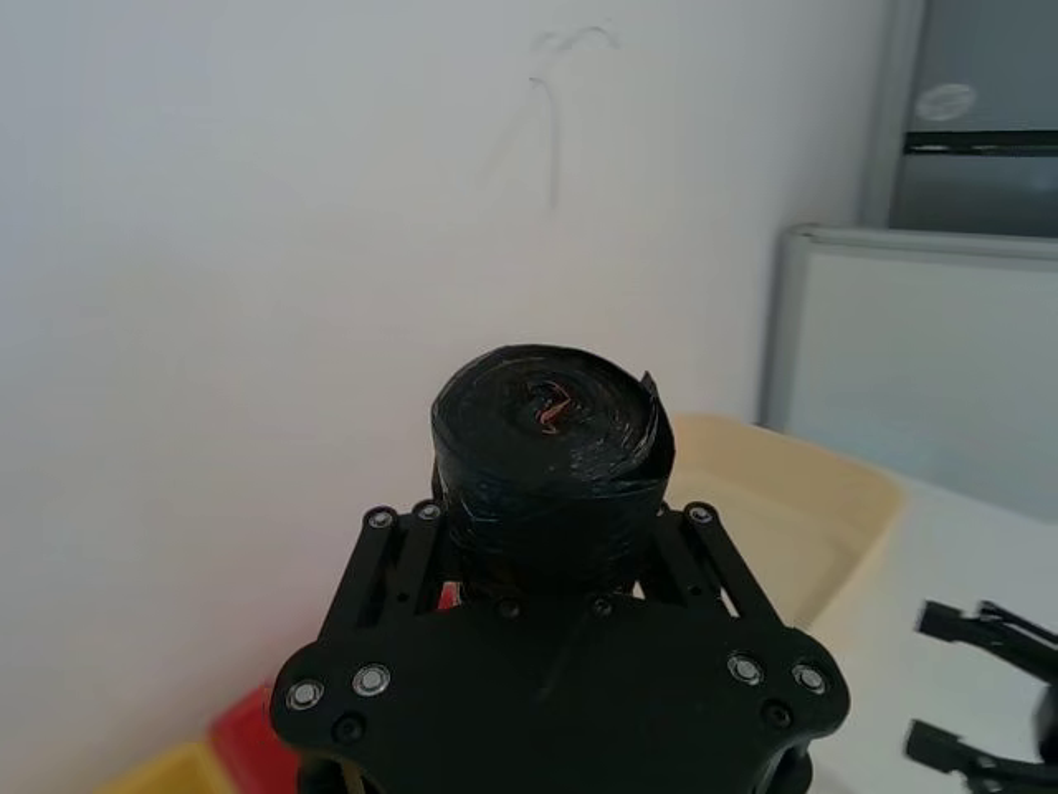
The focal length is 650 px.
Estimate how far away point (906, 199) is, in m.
1.098
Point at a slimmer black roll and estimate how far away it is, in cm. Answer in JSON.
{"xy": [552, 445], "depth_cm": 13.7}
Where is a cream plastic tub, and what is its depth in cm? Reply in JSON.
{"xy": [810, 513], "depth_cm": 67.9}
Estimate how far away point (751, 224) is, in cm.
76.4
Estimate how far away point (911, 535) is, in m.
0.735
